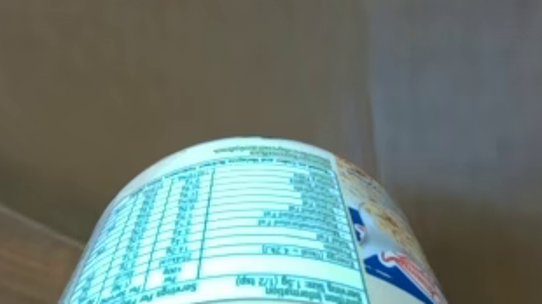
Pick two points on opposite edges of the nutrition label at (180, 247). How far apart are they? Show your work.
Physical span: about 4.2 cm
Edges: (84, 262), (349, 223)
Span in pixels = sqrt((349 - 84)^2 + (262 - 223)^2) = 268 px
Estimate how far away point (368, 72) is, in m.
0.197
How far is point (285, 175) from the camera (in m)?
0.092
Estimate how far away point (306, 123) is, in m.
0.228
